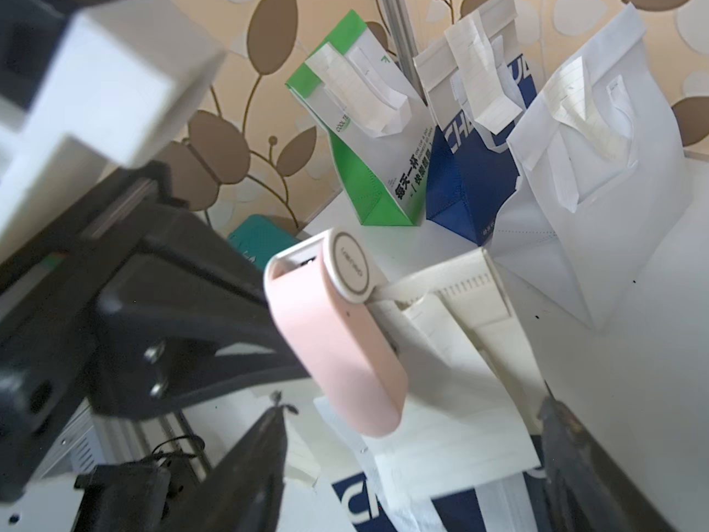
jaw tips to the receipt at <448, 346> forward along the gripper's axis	3.7 centimetres
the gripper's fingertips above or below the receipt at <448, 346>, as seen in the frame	below
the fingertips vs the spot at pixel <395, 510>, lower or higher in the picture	higher
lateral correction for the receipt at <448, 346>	1.4 centimetres right
